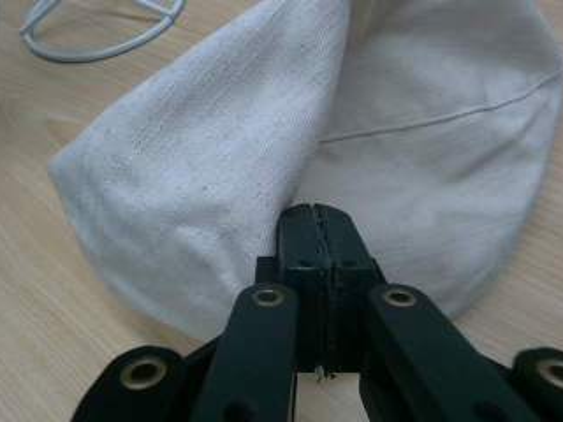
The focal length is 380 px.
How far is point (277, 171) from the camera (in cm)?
11.3
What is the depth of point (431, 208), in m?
0.178
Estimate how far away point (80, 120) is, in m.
0.247
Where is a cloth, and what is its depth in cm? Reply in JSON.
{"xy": [259, 148], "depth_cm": 11.6}
